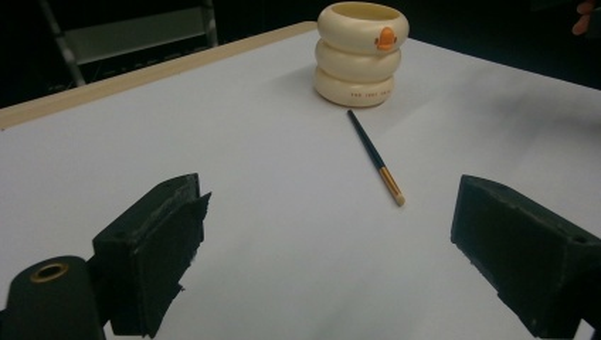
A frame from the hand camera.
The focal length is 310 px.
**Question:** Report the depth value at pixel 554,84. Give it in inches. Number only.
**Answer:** 18.0

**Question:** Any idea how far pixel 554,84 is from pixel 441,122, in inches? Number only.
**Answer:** 9.7

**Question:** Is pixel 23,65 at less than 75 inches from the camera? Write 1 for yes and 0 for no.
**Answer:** 1

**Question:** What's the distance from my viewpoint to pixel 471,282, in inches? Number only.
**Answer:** 8.3

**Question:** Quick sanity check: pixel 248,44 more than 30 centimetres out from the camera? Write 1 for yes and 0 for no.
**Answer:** 1

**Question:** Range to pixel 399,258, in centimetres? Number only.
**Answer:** 22.2

